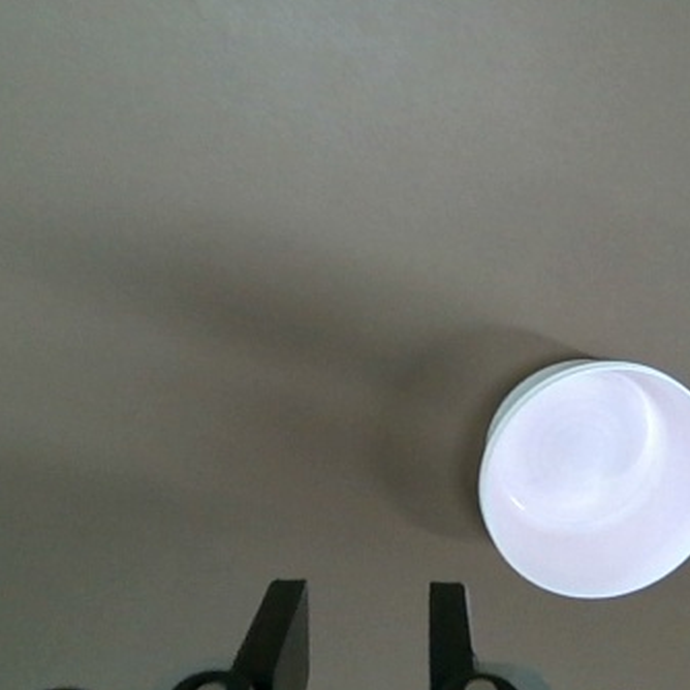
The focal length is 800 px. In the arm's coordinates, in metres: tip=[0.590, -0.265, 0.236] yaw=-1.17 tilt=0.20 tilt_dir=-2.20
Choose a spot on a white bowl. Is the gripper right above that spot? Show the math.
White bowl: pixel (602, 469)
Spot straight below the gripper: (344, 325)
Gap right in the image ≈ 0.131 m
Gap up in the image ≈ -0.080 m
Image right, in the arm's axes = (cos(yaw), sin(yaw)) = (cos(-1.17), sin(-1.17)) = (0.390, -0.921)
Image up, in the arm's axes = (-sin(yaw), cos(yaw)) = (0.921, 0.390)
Move = gap right · image right + gap up · image up = 0.131 · (0.390, -0.921) + (-0.080) · (0.921, 0.390) = (-0.023, -0.152) m
Goal = tip + move = (0.590, -0.265) + (-0.023, -0.152) = (0.567, -0.417) m
Length of the move = √((-0.023)² + (-0.152)²) = 0.154 m
Lined up (within 0.02 m)? 0.154 ≥ 0.02, so no
